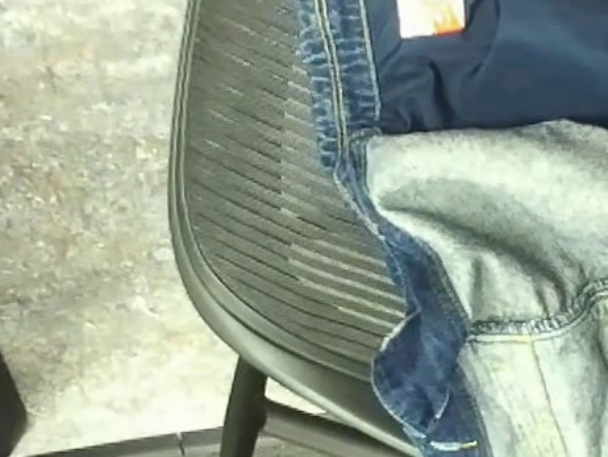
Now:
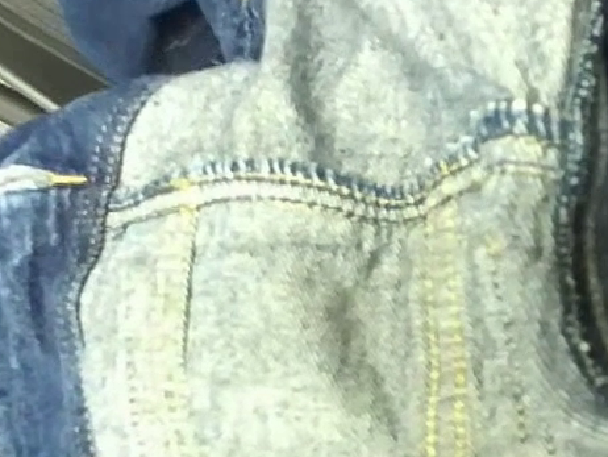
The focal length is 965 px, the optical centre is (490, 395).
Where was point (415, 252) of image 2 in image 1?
out of view
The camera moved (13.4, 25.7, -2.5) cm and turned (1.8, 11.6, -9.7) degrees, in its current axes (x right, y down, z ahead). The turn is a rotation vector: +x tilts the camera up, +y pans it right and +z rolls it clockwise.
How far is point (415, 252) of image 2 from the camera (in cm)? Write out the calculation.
In image 1: out of view, so can't triangulate
Estimated depth ≈ 19.2 cm
